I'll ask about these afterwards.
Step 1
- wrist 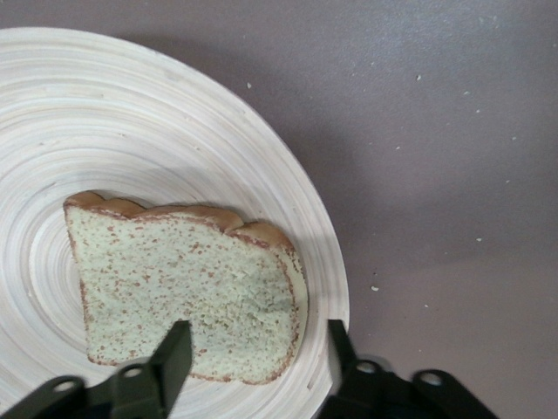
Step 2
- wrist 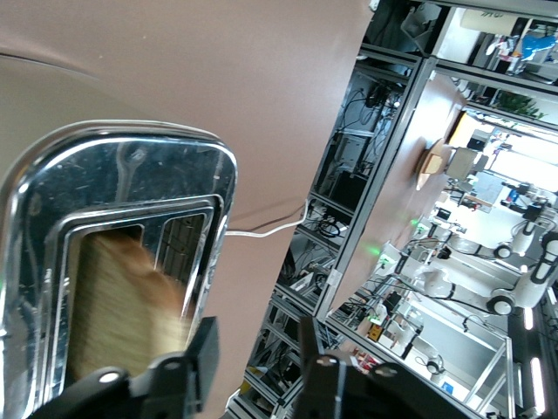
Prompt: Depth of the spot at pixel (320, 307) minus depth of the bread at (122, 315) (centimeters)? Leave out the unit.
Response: 133.1

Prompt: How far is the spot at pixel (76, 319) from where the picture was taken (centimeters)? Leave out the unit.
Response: 19.4

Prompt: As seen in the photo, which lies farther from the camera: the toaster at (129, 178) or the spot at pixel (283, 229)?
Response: spot at pixel (283, 229)

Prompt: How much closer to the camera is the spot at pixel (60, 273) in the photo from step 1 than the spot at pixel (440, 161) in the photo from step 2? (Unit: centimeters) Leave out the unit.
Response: 157.9

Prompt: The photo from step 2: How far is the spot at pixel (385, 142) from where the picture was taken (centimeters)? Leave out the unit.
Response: 126.6

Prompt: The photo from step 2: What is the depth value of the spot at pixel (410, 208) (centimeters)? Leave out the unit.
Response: 203.1

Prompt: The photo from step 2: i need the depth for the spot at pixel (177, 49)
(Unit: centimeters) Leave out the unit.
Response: 36.5

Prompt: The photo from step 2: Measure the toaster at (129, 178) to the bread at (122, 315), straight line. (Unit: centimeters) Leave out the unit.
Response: 7.5

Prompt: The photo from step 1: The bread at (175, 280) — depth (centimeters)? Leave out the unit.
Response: 19.4

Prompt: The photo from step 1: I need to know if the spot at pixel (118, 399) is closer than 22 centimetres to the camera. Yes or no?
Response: yes

